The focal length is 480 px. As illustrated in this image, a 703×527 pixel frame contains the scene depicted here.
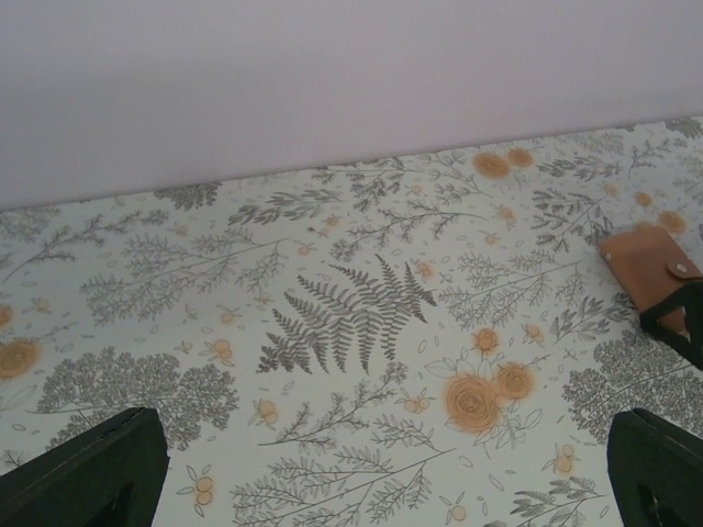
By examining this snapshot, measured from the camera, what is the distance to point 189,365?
35.4 cm

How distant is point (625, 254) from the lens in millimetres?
441

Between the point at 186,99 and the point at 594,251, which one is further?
the point at 594,251

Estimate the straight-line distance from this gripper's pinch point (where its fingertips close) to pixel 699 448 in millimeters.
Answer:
54

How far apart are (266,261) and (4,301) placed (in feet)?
0.637

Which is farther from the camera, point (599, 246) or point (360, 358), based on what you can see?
point (599, 246)

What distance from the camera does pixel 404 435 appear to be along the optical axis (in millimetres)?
340

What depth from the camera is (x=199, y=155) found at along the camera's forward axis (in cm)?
43.2

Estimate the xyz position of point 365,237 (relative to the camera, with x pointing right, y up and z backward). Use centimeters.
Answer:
(1.3, 2.4, -43.5)

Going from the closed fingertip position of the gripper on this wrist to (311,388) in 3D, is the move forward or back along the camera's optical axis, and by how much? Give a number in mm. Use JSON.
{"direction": "forward", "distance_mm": 258}

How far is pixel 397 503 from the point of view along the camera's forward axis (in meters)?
0.314

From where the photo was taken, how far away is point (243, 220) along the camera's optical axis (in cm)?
43.2

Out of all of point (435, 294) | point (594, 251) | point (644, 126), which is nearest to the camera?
point (435, 294)

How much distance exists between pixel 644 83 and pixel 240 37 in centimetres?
45.8

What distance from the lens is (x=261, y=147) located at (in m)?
0.444

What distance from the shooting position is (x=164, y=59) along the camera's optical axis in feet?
1.143

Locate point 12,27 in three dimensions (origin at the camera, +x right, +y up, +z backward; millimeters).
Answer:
(-211, 147, -306)

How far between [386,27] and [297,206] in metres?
0.171

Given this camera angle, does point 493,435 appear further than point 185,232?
No

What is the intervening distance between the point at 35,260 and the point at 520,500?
1.341 ft

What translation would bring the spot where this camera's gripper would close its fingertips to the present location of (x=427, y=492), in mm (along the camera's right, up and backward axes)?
(45, -121, -224)

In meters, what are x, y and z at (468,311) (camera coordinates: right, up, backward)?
(0.100, -0.041, -0.402)

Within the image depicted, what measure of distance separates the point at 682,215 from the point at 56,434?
0.603m

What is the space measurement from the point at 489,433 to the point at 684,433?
0.287 m

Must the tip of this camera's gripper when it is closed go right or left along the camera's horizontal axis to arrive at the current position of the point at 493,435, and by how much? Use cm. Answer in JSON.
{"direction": "right", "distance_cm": 9.8}

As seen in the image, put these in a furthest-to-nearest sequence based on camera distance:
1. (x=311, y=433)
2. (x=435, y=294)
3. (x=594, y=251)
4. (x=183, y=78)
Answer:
(x=594, y=251) > (x=435, y=294) > (x=183, y=78) > (x=311, y=433)

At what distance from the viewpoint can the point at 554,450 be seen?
0.342m
